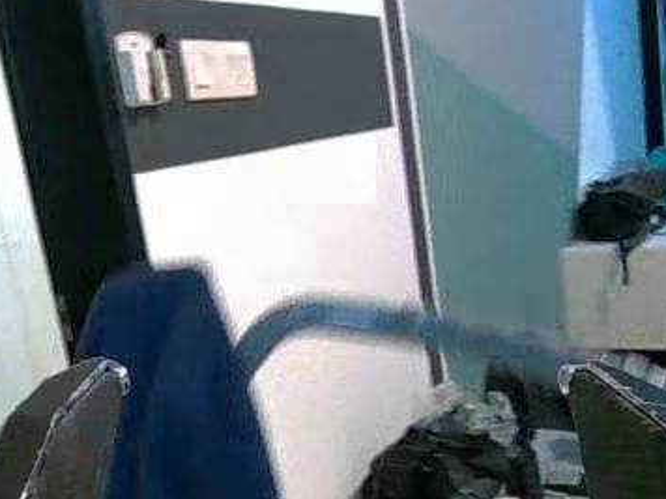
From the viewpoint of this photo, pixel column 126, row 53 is 92.8 centimeters away.
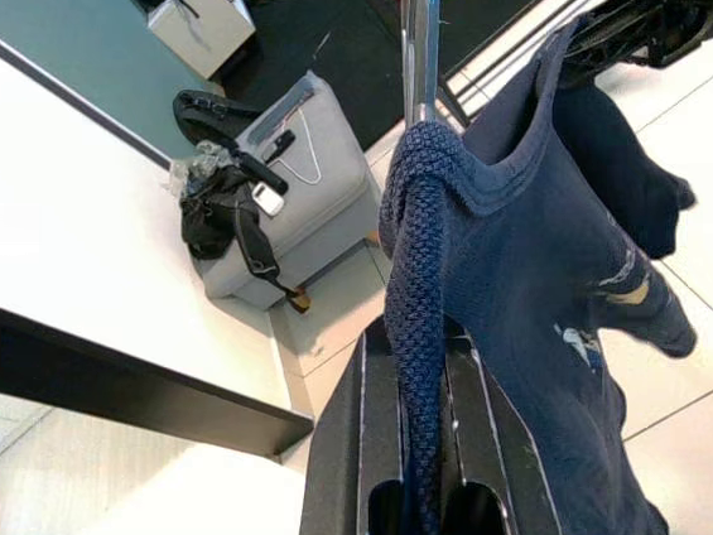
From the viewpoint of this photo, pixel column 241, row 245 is 118.7 centimeters away.
